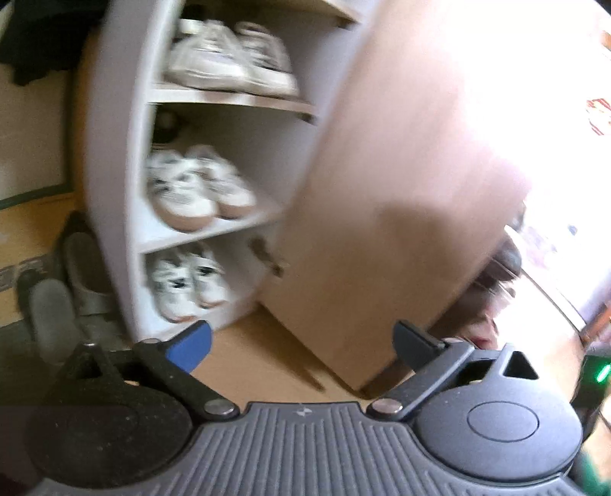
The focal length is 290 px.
What is the depth value of the spot at pixel x=207, y=416? Answer in centimeters. Return JSON.
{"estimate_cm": 5.7}
Measure the straight-line distance from the white cupboard at x=115, y=153 to the light wood-brown door at x=382, y=210. Answer in centimeters. Return JSON.
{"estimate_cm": 36.9}
Distance of the light wood-brown door at x=382, y=210 from the lens? Answer in centimeters. Return JSON.
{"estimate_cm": 39.5}
Need to know if the yellow-brown floor at x=248, y=355 is further from the camera than the slippers at x=65, y=290. Return JSON.
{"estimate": true}
From where this photo was taken, how far away is the white cupboard at x=115, y=153? Answer in centimeters. Return JSON.
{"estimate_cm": 28.1}
